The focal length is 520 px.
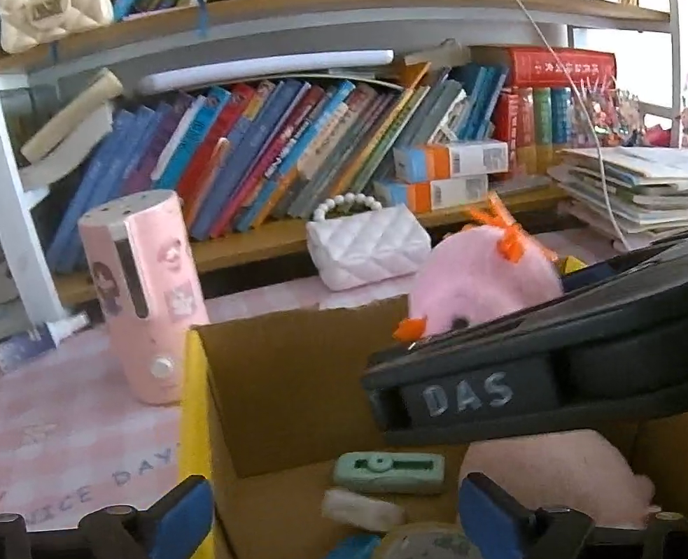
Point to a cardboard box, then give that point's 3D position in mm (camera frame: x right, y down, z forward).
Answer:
(281, 379), at (-37, 58, 300)

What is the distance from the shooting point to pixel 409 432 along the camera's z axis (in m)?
0.107

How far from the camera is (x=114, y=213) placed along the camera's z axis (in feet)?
1.192

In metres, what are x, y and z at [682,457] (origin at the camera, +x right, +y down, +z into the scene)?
(0.176, 0.084, 0.217)

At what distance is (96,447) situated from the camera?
1.207 ft

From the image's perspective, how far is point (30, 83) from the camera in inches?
21.96

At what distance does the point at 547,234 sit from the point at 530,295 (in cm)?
55.5

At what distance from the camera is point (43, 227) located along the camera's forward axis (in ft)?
1.940

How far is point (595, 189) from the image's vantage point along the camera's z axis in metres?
0.597

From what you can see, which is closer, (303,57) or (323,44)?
(303,57)

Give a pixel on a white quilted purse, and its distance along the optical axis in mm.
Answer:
(368,243), 565 mm

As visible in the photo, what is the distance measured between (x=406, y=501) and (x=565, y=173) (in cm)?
56.1

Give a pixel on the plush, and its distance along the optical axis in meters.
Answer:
(483, 281), 0.169 meters

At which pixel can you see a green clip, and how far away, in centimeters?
[389,473], 29.6 centimeters

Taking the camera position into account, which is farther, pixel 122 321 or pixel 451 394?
pixel 122 321

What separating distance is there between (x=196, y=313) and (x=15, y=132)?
41.3 centimetres

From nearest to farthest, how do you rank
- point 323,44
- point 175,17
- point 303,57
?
1. point 175,17
2. point 303,57
3. point 323,44

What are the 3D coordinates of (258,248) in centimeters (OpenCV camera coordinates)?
(-10.1, -3.9, 62.1)

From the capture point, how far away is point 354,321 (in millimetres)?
296

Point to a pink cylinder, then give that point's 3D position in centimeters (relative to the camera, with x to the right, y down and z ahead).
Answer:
(144,302), at (-14.8, 1.4, 37.1)

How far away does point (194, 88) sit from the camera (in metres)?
0.596

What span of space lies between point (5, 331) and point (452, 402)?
69.9cm
